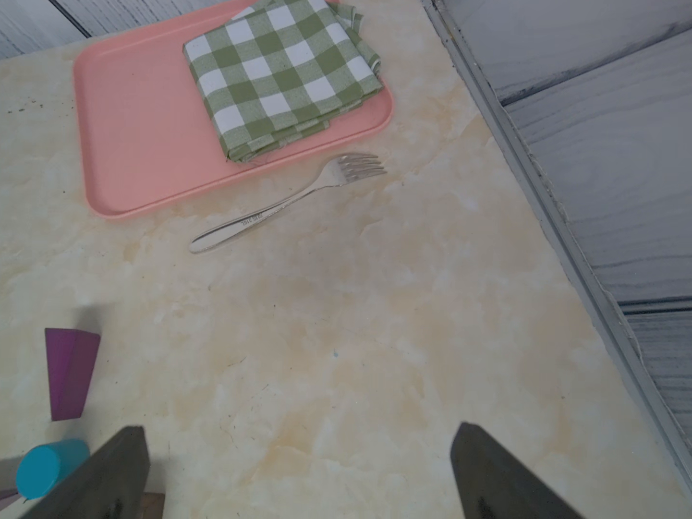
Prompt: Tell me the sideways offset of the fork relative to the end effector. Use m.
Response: right by 0.040 m

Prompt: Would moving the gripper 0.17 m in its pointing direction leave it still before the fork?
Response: yes

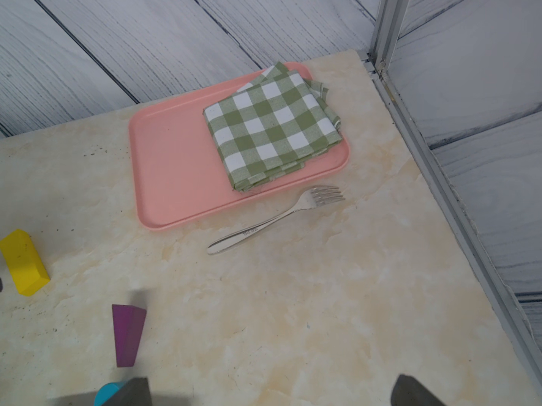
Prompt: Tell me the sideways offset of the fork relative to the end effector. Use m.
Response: right by 0.062 m

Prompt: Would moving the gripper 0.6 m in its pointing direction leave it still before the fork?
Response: no

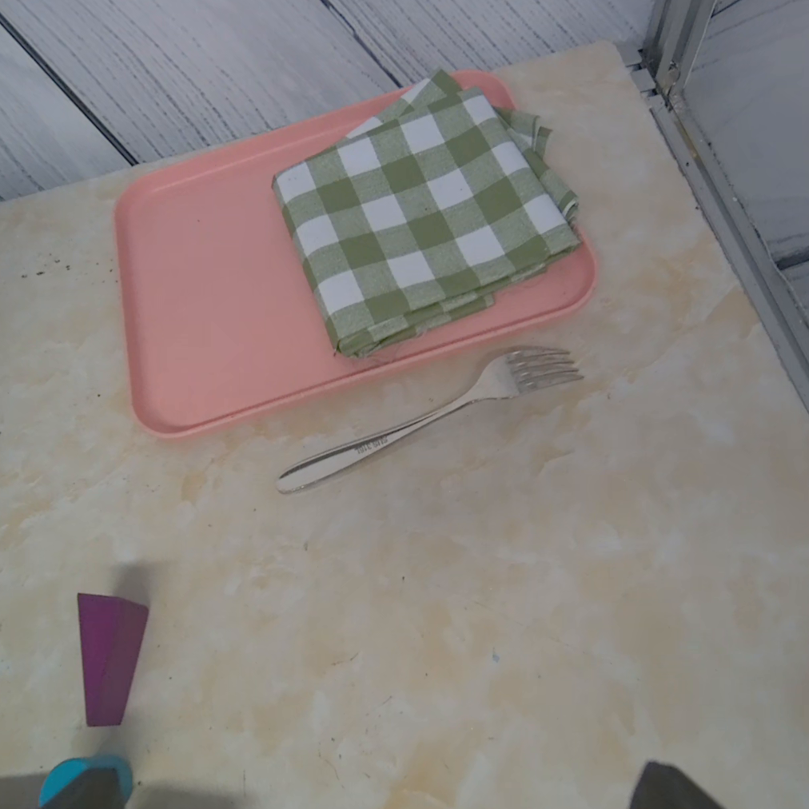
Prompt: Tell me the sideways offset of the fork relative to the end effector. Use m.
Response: right by 0.087 m

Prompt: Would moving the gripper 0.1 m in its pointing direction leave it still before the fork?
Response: yes

